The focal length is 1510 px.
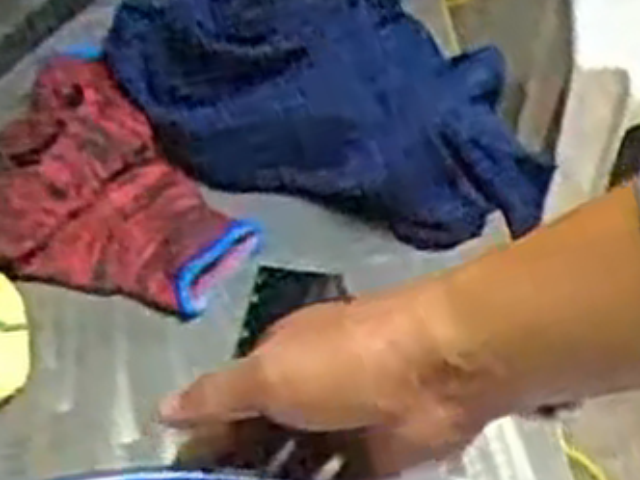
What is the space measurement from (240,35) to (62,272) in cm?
17.8

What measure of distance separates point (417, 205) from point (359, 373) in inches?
11.41

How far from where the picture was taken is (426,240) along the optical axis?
2.828 feet

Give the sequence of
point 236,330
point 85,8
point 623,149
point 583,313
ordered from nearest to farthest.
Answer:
point 583,313 < point 236,330 < point 85,8 < point 623,149

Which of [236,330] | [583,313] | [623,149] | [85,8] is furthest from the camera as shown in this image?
[623,149]

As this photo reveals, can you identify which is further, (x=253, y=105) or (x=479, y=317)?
(x=253, y=105)

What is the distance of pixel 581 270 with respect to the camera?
0.546 m

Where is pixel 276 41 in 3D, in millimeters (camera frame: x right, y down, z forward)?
(-25, -115, 868)

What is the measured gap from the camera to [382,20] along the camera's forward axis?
2.937 ft

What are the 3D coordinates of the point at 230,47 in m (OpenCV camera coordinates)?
(-0.052, -0.112, 0.869)

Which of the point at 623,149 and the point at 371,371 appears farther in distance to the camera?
the point at 623,149

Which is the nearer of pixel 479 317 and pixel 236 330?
pixel 479 317

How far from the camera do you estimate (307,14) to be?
2.878ft

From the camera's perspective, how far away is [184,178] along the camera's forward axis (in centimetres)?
86.3

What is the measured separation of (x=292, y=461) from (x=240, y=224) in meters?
0.180

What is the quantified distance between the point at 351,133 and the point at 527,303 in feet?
1.048

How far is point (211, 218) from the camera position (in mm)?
838

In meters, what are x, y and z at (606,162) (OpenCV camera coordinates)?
(0.340, -0.092, 1.788)

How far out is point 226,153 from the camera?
874mm

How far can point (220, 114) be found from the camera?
2.857 ft

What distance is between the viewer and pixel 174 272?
2.639 ft

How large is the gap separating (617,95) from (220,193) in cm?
97.1

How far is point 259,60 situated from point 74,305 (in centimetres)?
18.3
